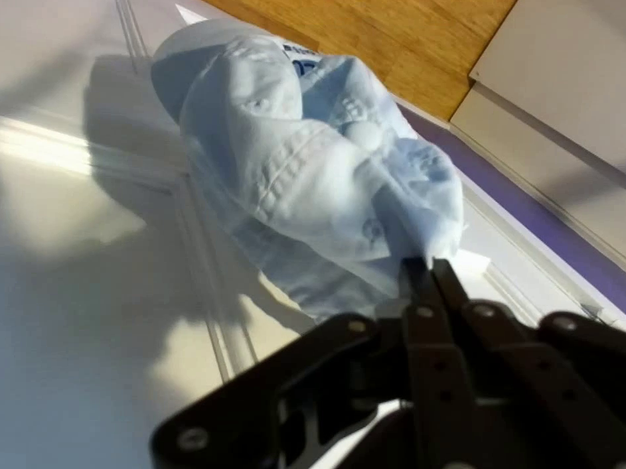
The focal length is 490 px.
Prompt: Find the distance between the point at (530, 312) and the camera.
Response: Looks like 50.0 cm.

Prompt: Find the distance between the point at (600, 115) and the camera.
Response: Looks like 110.5 cm.

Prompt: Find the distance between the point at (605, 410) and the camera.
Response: Looks like 8.1 cm.

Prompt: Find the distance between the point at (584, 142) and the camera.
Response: Looks like 112.9 cm.

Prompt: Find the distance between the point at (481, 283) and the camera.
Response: Looks like 53.3 cm.

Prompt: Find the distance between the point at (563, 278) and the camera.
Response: Looks like 61.5 cm.

